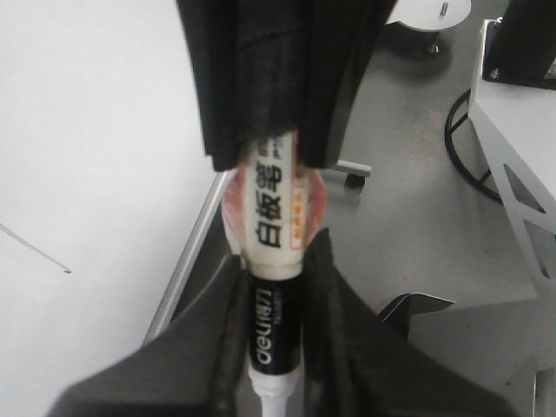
Operator: Which of pixel column 510, row 274 and pixel column 146, row 29 is at the greater distance from the camera?
Robot: pixel column 510, row 274
Operator: Work out which of pixel column 391, row 208 and pixel column 539, row 159 is closer to the camera.
Robot: pixel column 539, row 159
Operator: What's the camera depth reading for pixel column 390, row 281 (centimetres)?
Robot: ~111.4 cm
Operator: Checking: how far is pixel column 39, row 308 from pixel column 418, row 185 (centimetres)?
Robot: ~111.3 cm
Operator: So how far away from us is pixel column 418, row 185 in this picture (centimetres)?
Robot: ~125.8 cm
Operator: how far pixel column 510, row 274 from pixel column 146, row 29
Answer in centimetres.
Robot: ~105.8 cm
